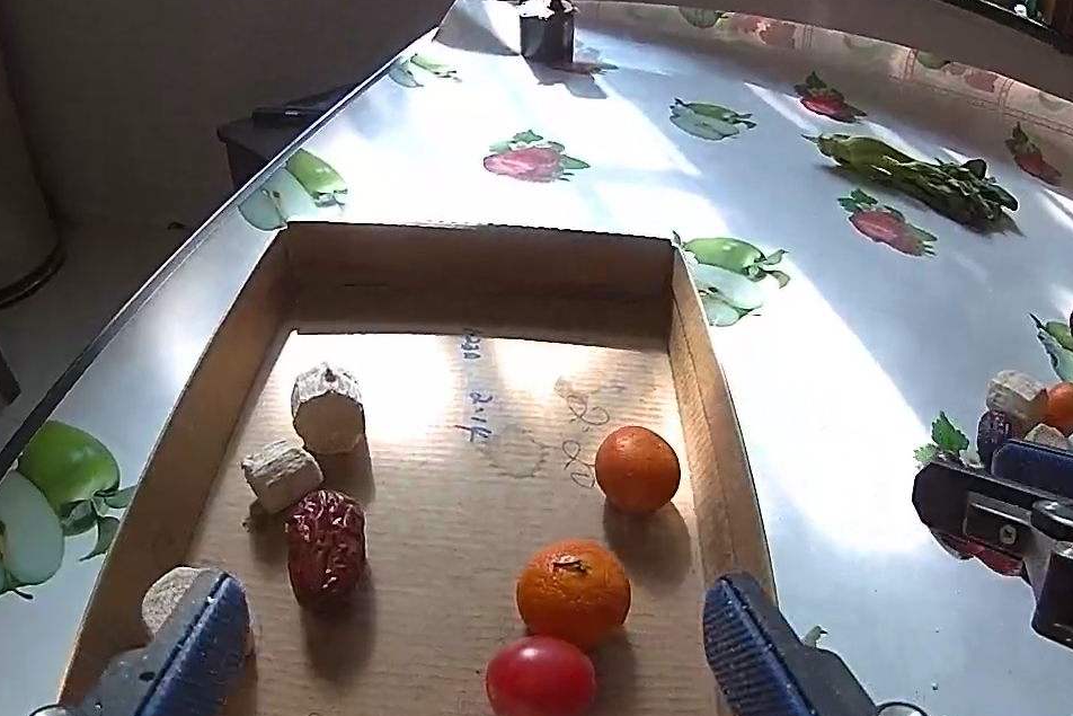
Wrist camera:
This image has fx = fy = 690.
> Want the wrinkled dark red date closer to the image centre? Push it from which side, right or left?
left
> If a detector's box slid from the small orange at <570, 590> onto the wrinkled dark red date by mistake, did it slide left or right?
left
